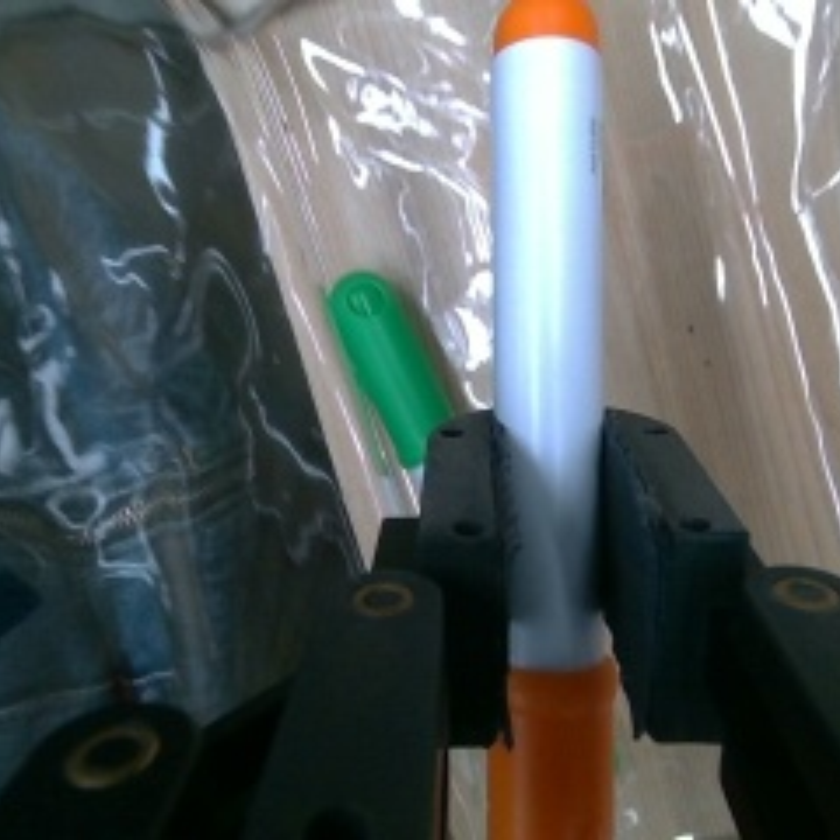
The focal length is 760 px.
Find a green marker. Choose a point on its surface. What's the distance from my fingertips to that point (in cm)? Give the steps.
Where the fingertips would meet: pixel (541, 464), depth ≈ 11.2 cm
Green marker: pixel (386, 358), depth ≈ 17.4 cm
Ahead = object depth - fingertip depth = 17.4 - 11.2 = 6.2 cm
Right of the fingertips ≈ -3.0 cm
Down from the fingertips ≈ -2.0 cm
Straight-line distance = sqrt(ahead^2 + right^2 + down^2) = sqrt(6.2^2 + (-3.0)^2 + (-2.0)^2) = 7.2 cm
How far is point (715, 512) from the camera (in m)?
0.081
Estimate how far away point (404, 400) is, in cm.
17.5
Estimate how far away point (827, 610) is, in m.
0.070
